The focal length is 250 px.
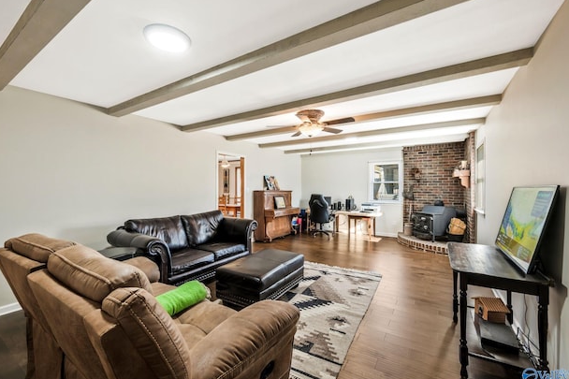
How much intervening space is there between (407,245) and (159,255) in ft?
16.3

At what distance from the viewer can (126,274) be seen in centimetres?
93

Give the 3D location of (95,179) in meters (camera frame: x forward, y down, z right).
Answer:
(3.23, -0.13, -2.49)

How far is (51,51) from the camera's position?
75.9 inches

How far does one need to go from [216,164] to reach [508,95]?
4.41m

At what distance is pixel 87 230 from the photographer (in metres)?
3.15

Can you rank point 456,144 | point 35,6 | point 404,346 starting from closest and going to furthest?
point 35,6
point 404,346
point 456,144

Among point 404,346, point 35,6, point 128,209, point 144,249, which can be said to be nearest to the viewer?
point 35,6

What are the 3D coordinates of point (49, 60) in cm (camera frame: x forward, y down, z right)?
(207, -110, -201)

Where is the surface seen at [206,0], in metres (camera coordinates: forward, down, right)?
(1.40, -1.08, -0.45)

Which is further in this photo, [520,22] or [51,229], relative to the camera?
[51,229]

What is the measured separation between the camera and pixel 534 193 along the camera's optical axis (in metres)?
1.79

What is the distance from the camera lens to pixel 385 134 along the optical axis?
455 centimetres

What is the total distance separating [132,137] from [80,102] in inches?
28.0

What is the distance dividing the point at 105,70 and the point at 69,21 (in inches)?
32.8

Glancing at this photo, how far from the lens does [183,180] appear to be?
4.39 meters

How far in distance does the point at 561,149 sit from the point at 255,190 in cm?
516

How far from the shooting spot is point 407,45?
1.86 meters

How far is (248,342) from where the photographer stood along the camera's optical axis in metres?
1.11

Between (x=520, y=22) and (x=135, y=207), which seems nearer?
(x=520, y=22)

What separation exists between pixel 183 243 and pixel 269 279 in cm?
173

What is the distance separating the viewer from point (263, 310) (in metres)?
1.32

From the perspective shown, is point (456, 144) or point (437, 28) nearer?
point (437, 28)
